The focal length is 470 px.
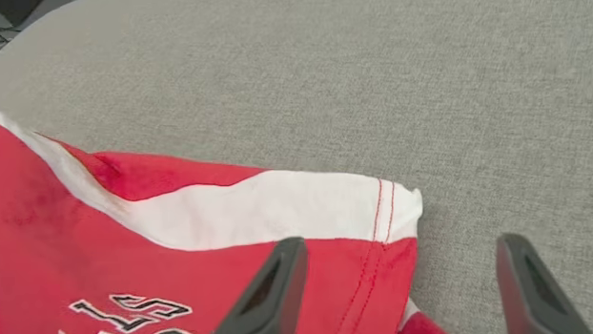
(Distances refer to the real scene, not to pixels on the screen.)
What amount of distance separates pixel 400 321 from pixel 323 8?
240 mm

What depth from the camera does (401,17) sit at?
0.285 meters

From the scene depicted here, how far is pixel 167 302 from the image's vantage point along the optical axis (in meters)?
0.169

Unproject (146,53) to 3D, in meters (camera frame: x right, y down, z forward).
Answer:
(-0.110, -0.084, 0.394)

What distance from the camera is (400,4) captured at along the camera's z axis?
0.295 meters

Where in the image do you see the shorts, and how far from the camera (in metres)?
[100, 274], 0.186 metres

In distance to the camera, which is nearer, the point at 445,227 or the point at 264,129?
the point at 445,227

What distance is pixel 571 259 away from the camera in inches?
5.79

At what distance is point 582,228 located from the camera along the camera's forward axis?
0.152 meters

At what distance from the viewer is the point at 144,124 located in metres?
0.324

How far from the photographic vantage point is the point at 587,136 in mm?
173

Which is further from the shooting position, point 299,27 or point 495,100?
point 299,27

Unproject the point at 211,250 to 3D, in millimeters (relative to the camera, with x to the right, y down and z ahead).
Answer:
(-34, 34, 200)

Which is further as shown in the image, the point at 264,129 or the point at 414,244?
the point at 264,129

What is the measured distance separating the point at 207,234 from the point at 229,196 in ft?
0.062

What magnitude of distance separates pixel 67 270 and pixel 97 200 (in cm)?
5.6

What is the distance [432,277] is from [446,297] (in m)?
0.010

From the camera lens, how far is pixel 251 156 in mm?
257
